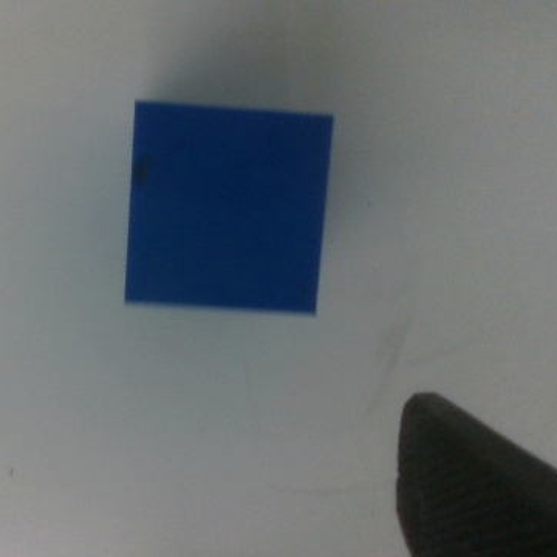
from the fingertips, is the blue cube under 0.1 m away Yes.
